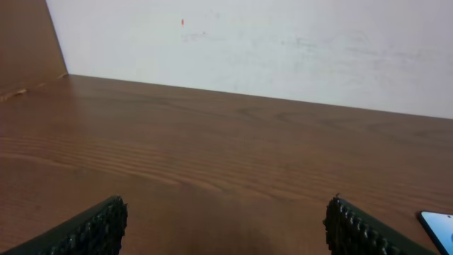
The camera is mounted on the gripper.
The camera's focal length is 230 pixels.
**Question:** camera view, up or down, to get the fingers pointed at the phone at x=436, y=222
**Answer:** Down

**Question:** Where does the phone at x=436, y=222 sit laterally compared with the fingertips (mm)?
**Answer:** 267 mm to the right

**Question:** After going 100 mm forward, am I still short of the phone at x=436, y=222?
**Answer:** Yes

